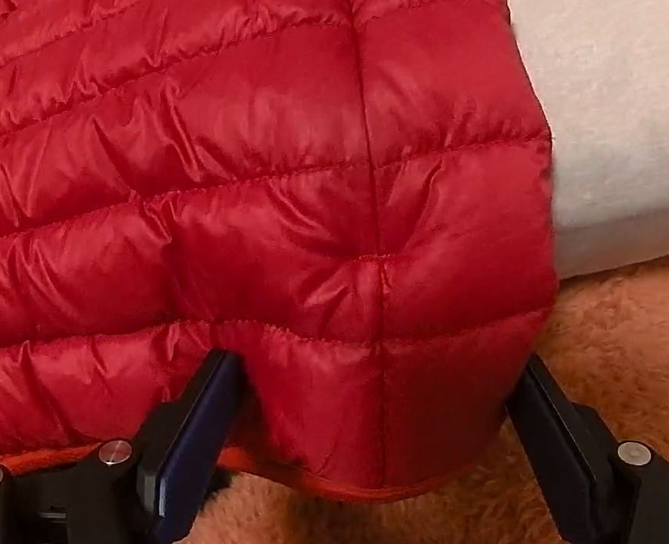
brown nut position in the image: not in the image
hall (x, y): not in this picture
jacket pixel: (220, 92)
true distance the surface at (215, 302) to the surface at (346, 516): 85 mm
